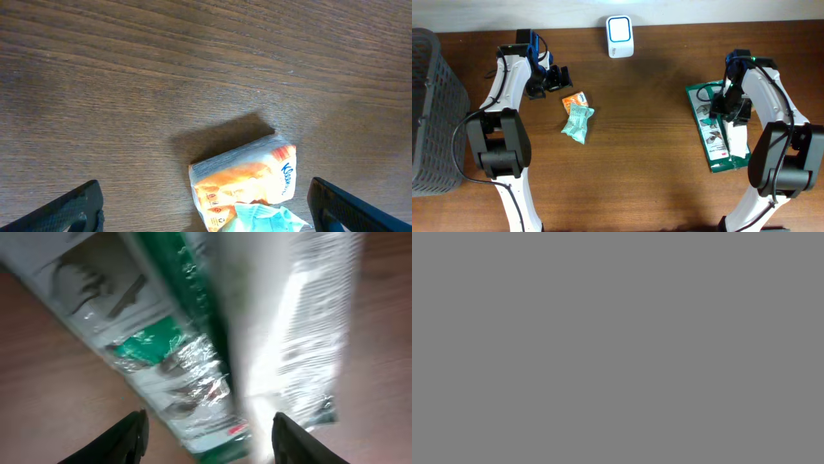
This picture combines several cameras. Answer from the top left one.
[request] Calculate the distance from pixel (123, 145) to the orange pack at (247, 177). I need it in centimetres. Tell me briefly.
[reply] A straight line from pixel (123, 145) to the orange pack at (247, 177) would be 8.5 cm long.
[request] Estimate depth: pixel (284, 103). I need it in centimetres. Tell me briefly.
[reply] Seen from the camera, pixel (284, 103) lies at a depth of 16.0 cm.
[request] At what distance from the camera does the orange pack at (247, 177) appear? I need it in centimetres. Tell me briefly.
[reply] The distance from the camera to the orange pack at (247, 177) is 13.8 cm.
[request] What distance is pixel (325, 41) from the camera at? I need it in centimetres. Tell me briefly.
[reply] Pixel (325, 41) has a depth from the camera of 15.3 cm.
[request] How far do you reckon pixel (308, 58) is from pixel (320, 64)? I need it in centimetres. Tell me briefly.
[reply] As the crow flies, pixel (308, 58) to pixel (320, 64) is 1.2 cm.
